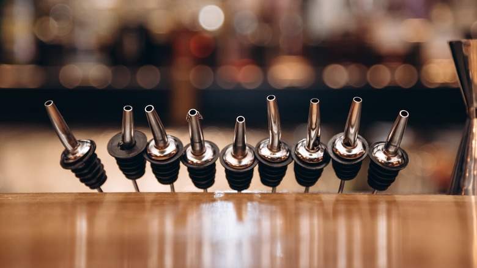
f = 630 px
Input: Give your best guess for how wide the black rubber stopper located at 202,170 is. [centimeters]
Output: about 3.0 centimeters
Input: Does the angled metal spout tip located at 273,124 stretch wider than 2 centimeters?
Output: no
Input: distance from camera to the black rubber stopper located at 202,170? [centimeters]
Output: about 50.9 centimeters
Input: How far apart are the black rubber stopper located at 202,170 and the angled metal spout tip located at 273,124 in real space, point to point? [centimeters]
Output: about 6.8 centimeters
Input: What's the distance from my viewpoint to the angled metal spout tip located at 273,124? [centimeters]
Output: about 49.4 centimeters
